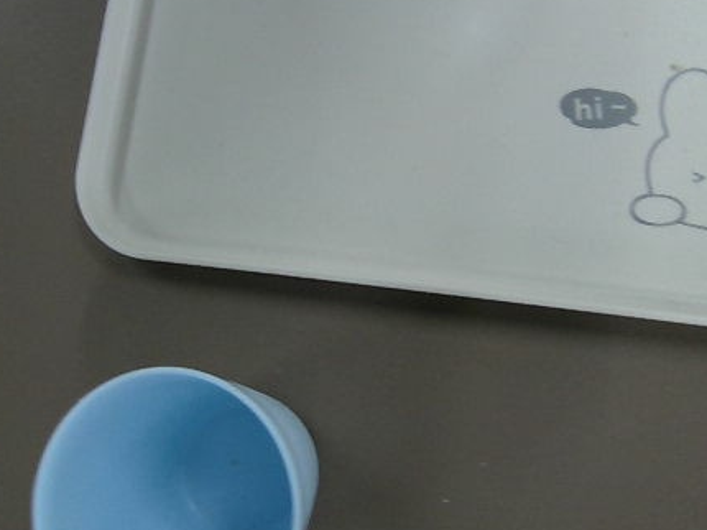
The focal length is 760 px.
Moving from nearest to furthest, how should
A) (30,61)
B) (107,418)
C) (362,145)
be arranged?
1. (107,418)
2. (362,145)
3. (30,61)

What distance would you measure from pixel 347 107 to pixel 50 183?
5.13 inches

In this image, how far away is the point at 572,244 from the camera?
286 millimetres

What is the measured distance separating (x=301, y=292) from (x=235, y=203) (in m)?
0.046

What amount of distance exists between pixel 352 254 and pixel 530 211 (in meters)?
0.070

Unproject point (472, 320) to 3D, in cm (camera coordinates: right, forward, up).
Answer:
(4.5, 28.9, -2.1)

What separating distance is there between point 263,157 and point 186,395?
10.4 cm

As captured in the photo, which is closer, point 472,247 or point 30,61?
point 472,247

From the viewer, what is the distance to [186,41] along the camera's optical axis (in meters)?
0.319

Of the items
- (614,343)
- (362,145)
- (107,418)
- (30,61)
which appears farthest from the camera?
(30,61)

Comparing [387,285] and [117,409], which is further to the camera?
[387,285]

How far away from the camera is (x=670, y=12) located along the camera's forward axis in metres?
0.292

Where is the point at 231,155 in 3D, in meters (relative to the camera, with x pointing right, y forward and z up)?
(-0.050, 0.310, 0.045)

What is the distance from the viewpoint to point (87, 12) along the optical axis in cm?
32.8

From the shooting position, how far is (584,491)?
0.905 feet

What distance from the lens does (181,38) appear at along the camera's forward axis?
320 millimetres

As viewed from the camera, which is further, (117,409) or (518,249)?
(518,249)

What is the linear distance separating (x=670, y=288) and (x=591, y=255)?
0.098 ft

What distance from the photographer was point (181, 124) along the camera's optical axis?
315mm

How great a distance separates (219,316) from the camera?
0.991ft

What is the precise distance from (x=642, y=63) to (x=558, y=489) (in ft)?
0.536

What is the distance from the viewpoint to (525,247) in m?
0.288

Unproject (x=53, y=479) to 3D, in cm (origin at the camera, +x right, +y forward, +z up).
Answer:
(-8.6, 22.1, -6.2)
